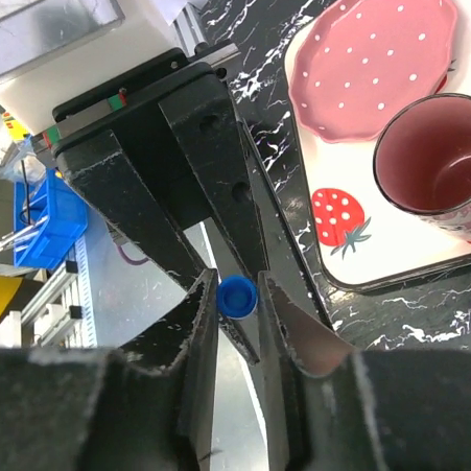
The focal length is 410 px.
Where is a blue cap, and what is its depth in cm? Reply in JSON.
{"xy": [237, 292], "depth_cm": 13.1}
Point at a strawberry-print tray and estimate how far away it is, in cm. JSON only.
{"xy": [375, 245], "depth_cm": 41.7}
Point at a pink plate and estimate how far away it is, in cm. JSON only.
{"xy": [377, 52], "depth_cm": 45.2}
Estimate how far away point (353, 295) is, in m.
0.429
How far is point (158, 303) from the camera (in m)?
0.655
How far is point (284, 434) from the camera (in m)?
0.060
